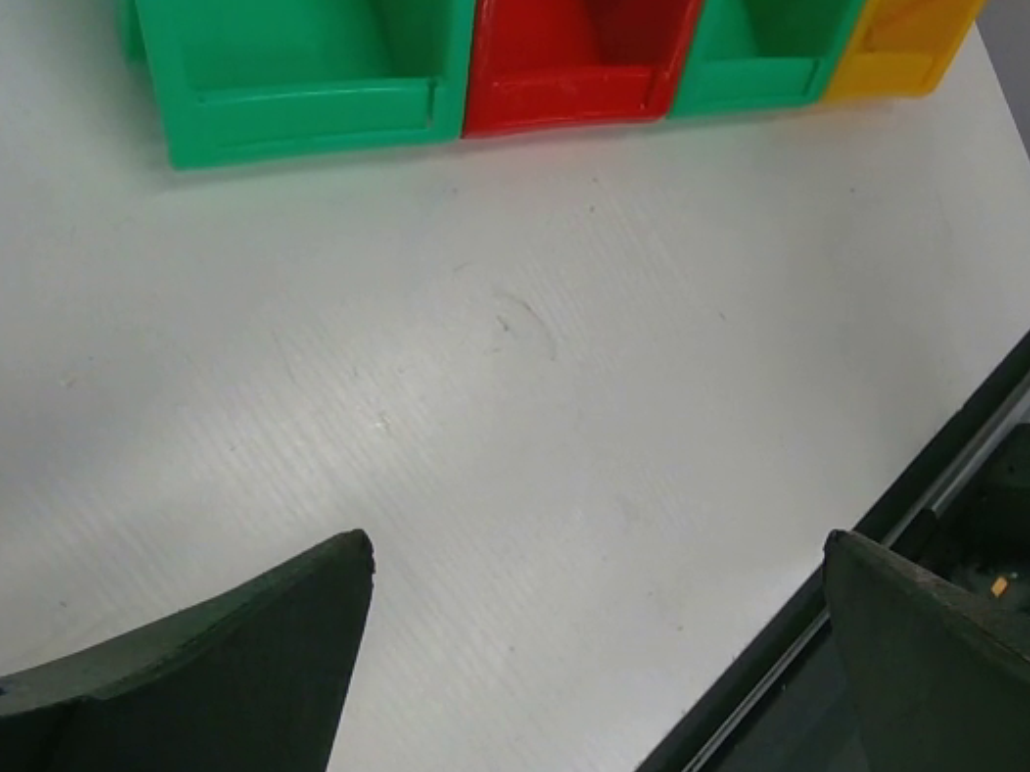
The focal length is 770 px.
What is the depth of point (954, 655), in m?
0.094
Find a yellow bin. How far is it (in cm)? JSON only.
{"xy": [915, 22], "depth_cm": 50.3}
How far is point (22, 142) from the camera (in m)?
0.283
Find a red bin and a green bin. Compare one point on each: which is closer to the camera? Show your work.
Red bin: at (570, 51), depth ≈ 40.5 cm
Green bin: at (271, 67), depth ≈ 32.8 cm
Comparison: 32.8 < 40.5
Answer: green bin
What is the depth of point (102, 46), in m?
0.298
